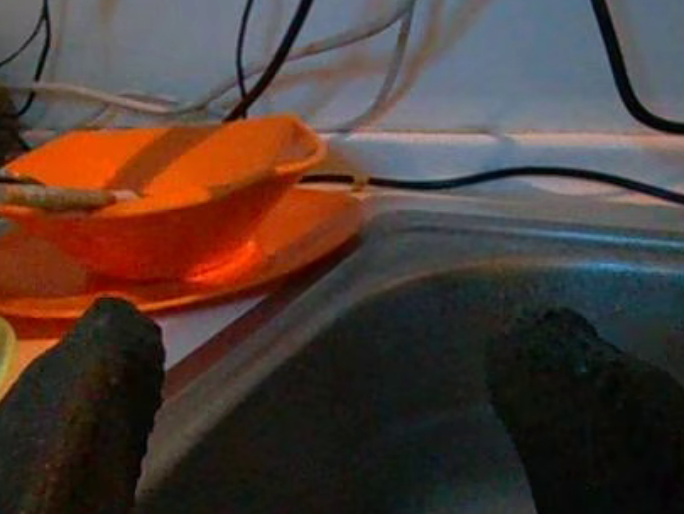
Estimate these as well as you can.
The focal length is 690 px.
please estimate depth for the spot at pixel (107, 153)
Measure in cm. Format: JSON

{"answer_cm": 42.4}

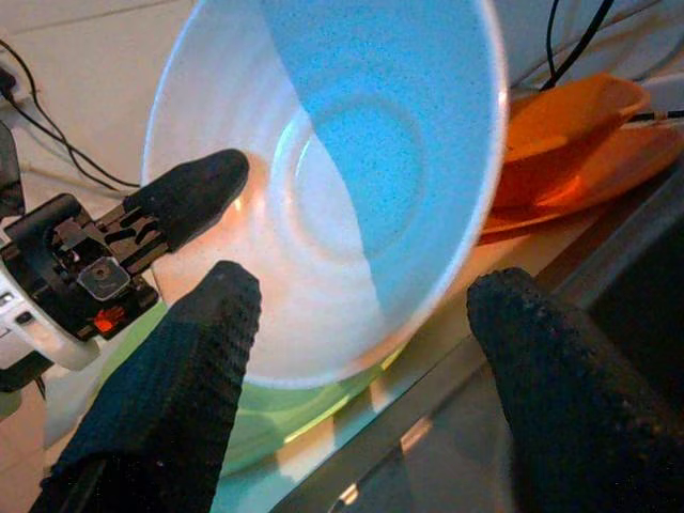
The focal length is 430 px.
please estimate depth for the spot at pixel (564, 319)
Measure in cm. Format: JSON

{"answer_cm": 7.2}

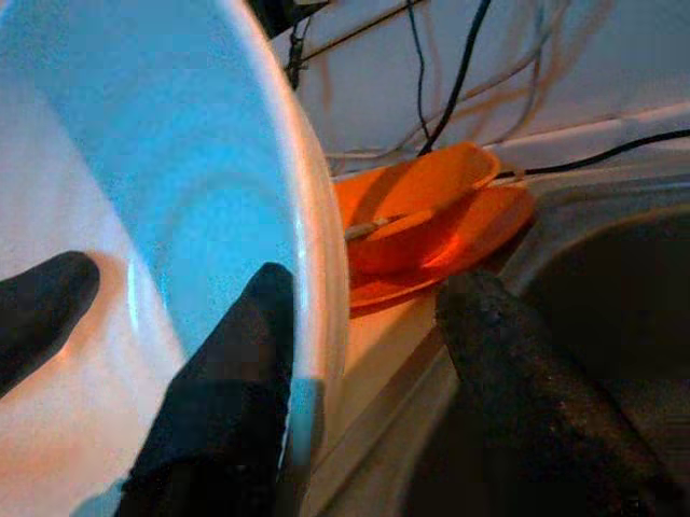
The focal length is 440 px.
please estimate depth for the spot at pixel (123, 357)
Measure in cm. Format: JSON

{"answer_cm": 14.1}

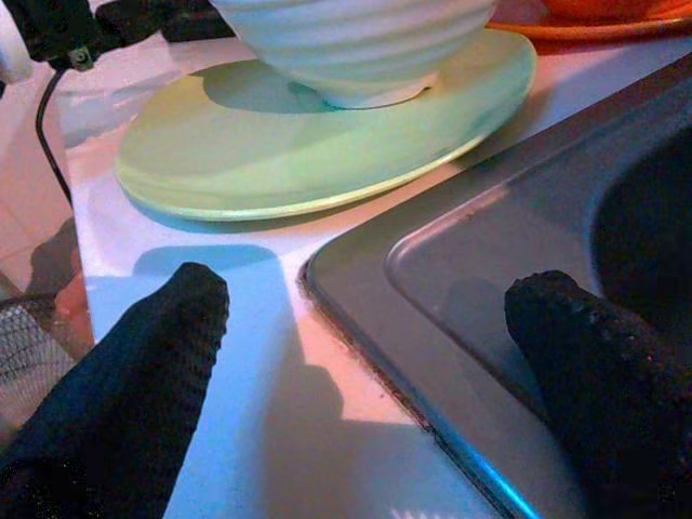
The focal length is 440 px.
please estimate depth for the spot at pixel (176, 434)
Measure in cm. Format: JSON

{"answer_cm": 7.3}

